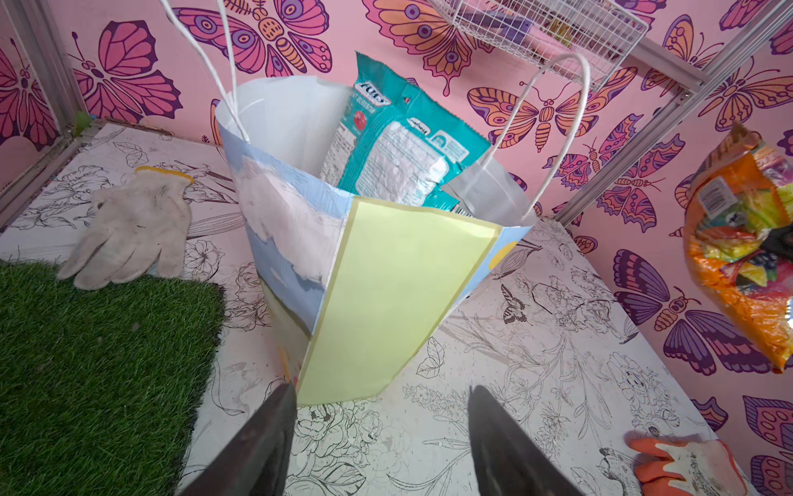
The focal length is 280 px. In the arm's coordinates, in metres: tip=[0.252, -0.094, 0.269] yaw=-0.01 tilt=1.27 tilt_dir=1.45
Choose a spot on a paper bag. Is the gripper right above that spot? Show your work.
Paper bag: pixel (399, 292)
Spot straight below the gripper: (285, 495)
Error right in the picture ≈ 0.037 m
Error up in the picture ≈ 0.091 m
Picture right, in the arm's axes = (cos(yaw), sin(yaw)) = (cos(-0.01), sin(-0.01)) = (1.000, -0.010)
Picture up, in the arm's axes = (-sin(yaw), cos(yaw)) = (0.010, 1.000)
Move = error right × picture right + error up × picture up = 0.037 × (1.000, -0.010) + 0.091 × (0.010, 1.000) = (0.038, 0.091) m
Target = tip + move = (0.252, -0.094) + (0.038, 0.091) = (0.290, -0.003) m
Length of the move = √(0.038² + 0.091²) = 0.099 m
Lined up (within 0.02 m)? 0.099 ≥ 0.02, so no
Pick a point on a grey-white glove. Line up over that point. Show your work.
Grey-white glove: pixel (128, 232)
Spot straight below the gripper: (285, 495)
Error right in the picture ≈ -0.254 m
Error up in the picture ≈ 0.239 m
Picture right, in the arm's axes = (cos(yaw), sin(yaw)) = (cos(-0.01), sin(-0.01)) = (1.000, -0.010)
Picture up, in the arm's axes = (-sin(yaw), cos(yaw)) = (0.010, 1.000)
Move = error right × picture right + error up × picture up = -0.254 × (1.000, -0.010) + 0.239 × (0.010, 1.000) = (-0.252, 0.242) m
Target = tip + move = (0.252, -0.094) + (-0.252, 0.242) = (0.000, 0.148) m
Length of the move = √((-0.252)² + 0.242²) = 0.349 m
Lined up before the move (within 0.02 m)? 0.349 ≥ 0.02, so no
